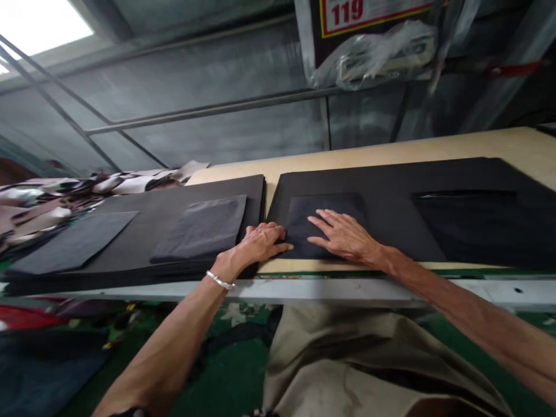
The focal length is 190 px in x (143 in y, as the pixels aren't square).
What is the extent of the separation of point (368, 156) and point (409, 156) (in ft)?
0.380

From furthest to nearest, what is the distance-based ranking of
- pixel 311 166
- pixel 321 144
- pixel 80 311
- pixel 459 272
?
pixel 321 144 > pixel 80 311 > pixel 311 166 > pixel 459 272

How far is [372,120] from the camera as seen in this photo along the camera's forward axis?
141.2 cm

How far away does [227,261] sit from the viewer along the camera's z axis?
0.938 feet

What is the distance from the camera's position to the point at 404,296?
275mm

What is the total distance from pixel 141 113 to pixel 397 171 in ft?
6.462

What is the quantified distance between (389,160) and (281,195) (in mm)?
360

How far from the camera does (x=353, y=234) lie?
32.2 centimetres

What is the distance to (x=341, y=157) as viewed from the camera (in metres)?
0.645

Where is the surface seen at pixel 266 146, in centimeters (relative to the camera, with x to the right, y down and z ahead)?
(-10.3, -75.6, 169.9)

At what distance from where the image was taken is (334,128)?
144.1cm

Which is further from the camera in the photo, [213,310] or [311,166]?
[311,166]

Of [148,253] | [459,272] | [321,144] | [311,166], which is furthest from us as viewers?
[321,144]

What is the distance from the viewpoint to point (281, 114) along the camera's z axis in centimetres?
147.9

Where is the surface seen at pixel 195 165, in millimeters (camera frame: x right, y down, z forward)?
(-379, -263, 882)

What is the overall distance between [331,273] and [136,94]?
212.5cm

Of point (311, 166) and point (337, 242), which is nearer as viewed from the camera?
point (337, 242)

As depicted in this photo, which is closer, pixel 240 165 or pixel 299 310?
pixel 299 310

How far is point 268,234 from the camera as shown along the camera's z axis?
0.345 m

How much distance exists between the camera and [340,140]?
4.947 ft

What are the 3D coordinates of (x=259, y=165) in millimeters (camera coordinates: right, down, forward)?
(-75, -230, 758)

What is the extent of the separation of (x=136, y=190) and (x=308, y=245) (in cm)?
78.8

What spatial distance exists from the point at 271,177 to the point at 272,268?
423mm
